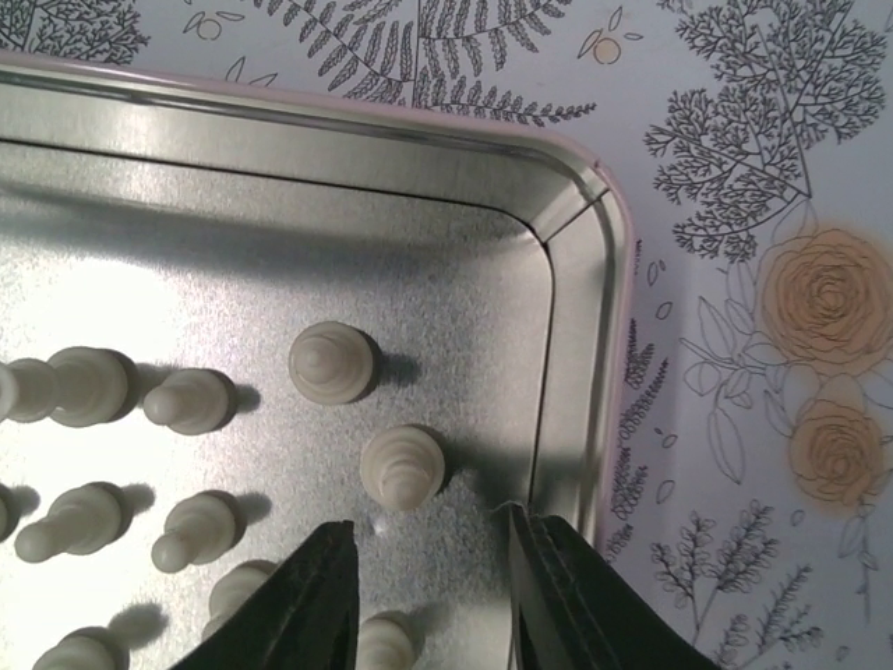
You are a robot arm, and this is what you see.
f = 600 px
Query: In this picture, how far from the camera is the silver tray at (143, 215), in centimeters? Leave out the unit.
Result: 14.7
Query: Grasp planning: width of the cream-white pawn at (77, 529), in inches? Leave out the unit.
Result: 0.5
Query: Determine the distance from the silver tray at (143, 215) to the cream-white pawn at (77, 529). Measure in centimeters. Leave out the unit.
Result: 7.5
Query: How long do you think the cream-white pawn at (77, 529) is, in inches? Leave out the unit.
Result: 0.9
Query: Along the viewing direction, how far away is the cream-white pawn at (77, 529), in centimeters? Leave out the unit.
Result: 13.1
